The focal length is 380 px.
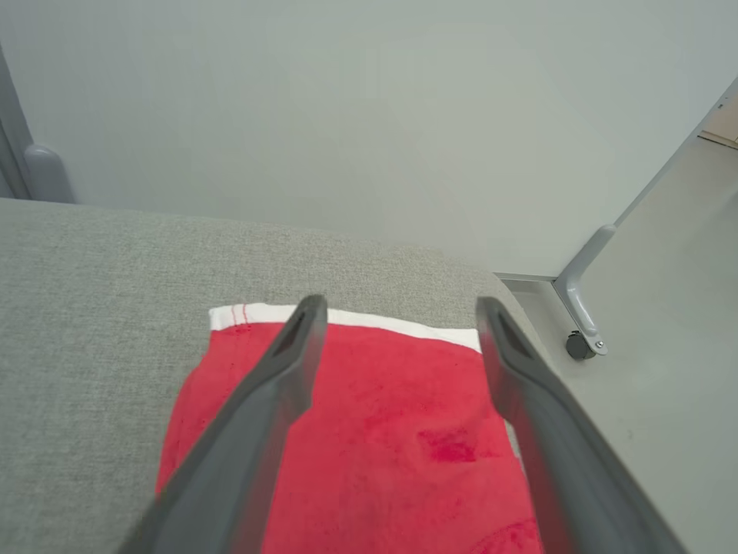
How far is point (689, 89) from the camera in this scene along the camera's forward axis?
56.4cm

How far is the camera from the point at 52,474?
6.18 inches

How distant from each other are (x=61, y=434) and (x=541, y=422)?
0.199m

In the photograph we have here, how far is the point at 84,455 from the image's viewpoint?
6.49 inches

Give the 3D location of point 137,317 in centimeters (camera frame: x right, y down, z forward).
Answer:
(-13.1, 2.3, 22.0)

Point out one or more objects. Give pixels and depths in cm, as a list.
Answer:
- folded red garment (372, 431): 16.6 cm

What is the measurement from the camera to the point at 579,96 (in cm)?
55.0

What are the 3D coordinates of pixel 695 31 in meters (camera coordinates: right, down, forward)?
(0.464, -0.350, 0.497)

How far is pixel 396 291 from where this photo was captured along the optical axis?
11.85 inches

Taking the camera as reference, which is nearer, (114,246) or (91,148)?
(114,246)

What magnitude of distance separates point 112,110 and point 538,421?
57.6 centimetres

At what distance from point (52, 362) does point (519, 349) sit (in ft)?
0.713

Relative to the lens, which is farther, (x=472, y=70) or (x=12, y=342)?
(x=472, y=70)

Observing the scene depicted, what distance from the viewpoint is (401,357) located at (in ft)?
0.627

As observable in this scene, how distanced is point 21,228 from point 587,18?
0.636m

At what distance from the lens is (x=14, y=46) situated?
0.404 meters

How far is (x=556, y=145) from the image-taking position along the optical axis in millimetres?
606

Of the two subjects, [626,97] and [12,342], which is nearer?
[12,342]
